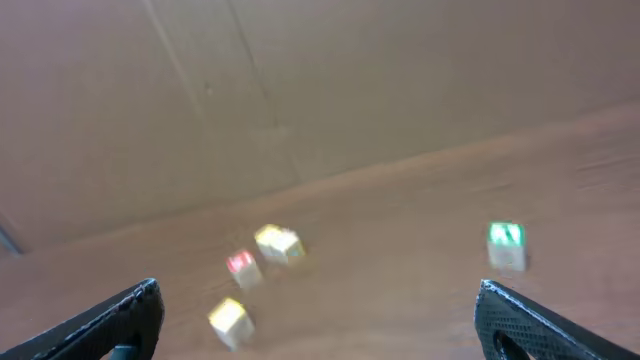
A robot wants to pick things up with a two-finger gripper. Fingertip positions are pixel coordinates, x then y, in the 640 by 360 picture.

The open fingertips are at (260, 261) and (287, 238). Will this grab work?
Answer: Yes

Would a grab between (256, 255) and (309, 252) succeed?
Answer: Yes

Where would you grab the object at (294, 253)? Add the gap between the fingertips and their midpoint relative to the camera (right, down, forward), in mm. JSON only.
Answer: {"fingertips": [[258, 253], [309, 250]], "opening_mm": 84, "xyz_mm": [-47, 103, 454]}

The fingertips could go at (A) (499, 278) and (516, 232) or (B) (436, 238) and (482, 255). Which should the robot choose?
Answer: A

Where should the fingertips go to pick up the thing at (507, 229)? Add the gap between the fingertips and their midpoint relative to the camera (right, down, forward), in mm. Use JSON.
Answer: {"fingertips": [[479, 251], [539, 256]], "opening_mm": 52, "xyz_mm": [190, 75, 320]}

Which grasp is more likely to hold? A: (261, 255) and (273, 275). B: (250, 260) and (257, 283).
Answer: B

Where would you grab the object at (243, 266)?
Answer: [[229, 286], [265, 264]]

